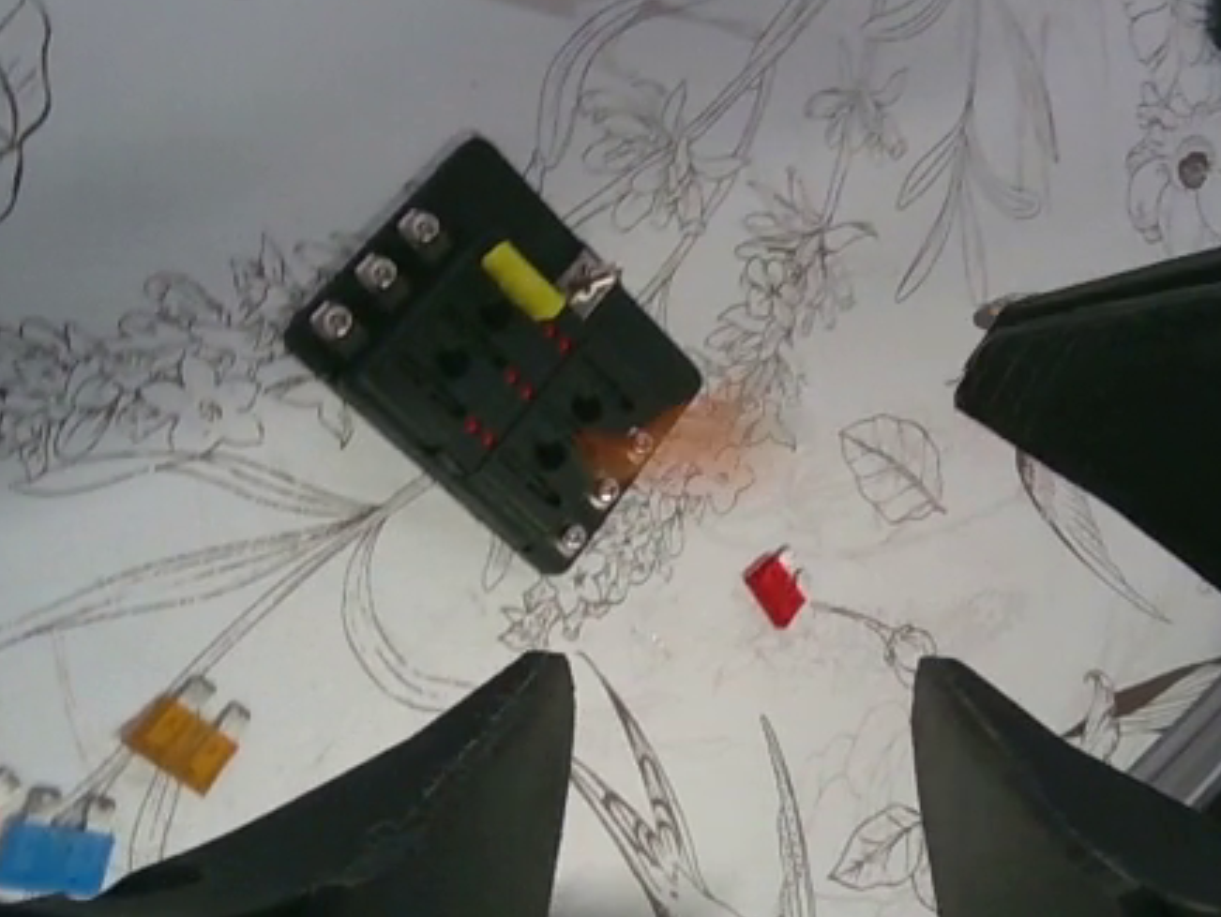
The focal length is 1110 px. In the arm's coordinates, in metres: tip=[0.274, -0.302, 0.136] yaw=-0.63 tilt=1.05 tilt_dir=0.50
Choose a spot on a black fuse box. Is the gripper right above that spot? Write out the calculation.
Black fuse box: at (474, 327)
Going straight down, the gripper lands at: (394, 634)
Gap right in the image ≈ 0.010 m
Gap up in the image ≈ 0.069 m
Image right, in the arm's axes = (cos(yaw), sin(yaw)) = (cos(-0.63), sin(-0.63)) = (0.808, -0.589)
Image up, in the arm's axes = (-sin(yaw), cos(yaw)) = (0.589, 0.808)
Move = gap right · image right + gap up · image up = 0.010 · (0.808, -0.589) + 0.069 · (0.589, 0.808) = (0.049, 0.050) m
New position = tip + move = (0.274, -0.302) + (0.049, 0.050) = (0.323, -0.252) m
Length of the move = √(0.049² + 0.050²) = 0.070 m
Lined up (within 0.02 m)? 0.070 ≥ 0.02, so no
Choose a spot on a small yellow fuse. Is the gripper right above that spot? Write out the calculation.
Small yellow fuse: at (192, 749)
Going straight down, the gripper lands at: (394, 634)
Gap right in the image ≈ -0.042 m
Gap up in the image ≈ -0.022 m
Image right, in the arm's axes = (cos(yaw), sin(yaw)) = (cos(-0.63), sin(-0.63)) = (0.808, -0.589)
Image up, in the arm's axes = (-sin(yaw), cos(yaw)) = (0.589, 0.808)
Move = gap right · image right + gap up · image up = -0.042 · (0.808, -0.589) + (-0.022) · (0.589, 0.808) = (-0.047, 0.007) m
New position = tip + move = (0.274, -0.302) + (-0.047, 0.007) = (0.227, -0.295) m
Length of the move = √((-0.047)² + 0.007²) = 0.048 m
Lined up (within 0.02 m)? 0.048 ≥ 0.02, so no
